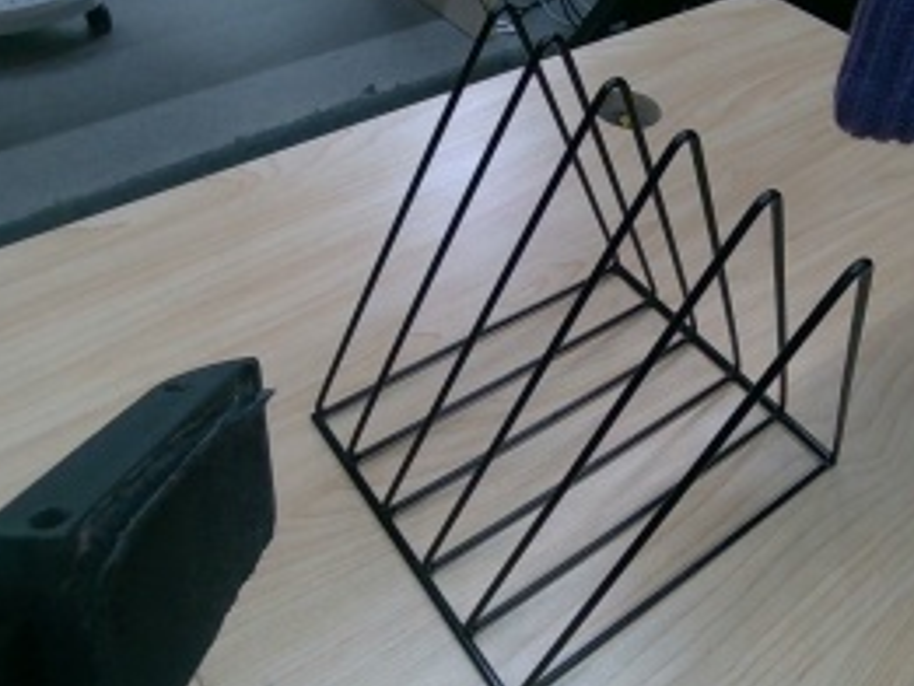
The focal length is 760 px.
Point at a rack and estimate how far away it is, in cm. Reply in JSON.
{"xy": [537, 442], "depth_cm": 35.9}
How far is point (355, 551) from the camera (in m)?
0.32
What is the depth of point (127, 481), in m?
0.07
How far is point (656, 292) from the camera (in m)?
0.41
